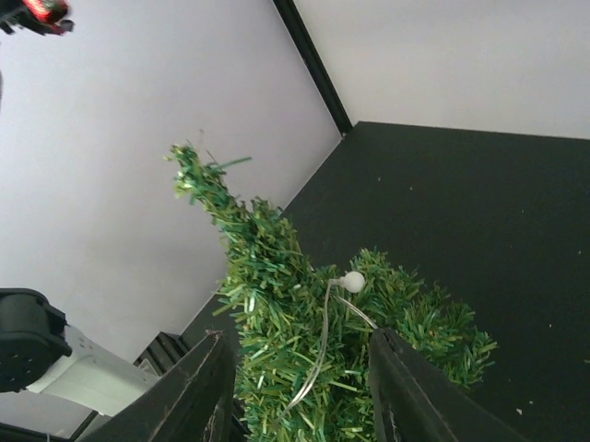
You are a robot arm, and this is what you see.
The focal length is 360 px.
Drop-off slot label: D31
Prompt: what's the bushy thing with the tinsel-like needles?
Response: artificial Christmas tree or garland

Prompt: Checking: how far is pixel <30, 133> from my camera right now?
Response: It's 588 mm away.

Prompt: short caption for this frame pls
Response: Gripper at a fake evergreen

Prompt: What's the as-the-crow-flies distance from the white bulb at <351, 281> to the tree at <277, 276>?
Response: About 92 mm apart.

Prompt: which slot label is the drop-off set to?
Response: D31

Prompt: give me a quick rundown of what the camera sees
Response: A bushy green artificial tree or garland piece, with a small white ball and thin pale strands on it, sits between two black gripper fingers. Behind it are a dark flat surface and pale walls. A white and black piece of equipment shows at the left, and something red is cut off at the top left corner.

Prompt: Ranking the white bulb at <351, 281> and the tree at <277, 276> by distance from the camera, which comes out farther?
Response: My answer is the white bulb.

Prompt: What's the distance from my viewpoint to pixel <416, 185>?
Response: Pixel <416, 185> sits about 751 mm away.

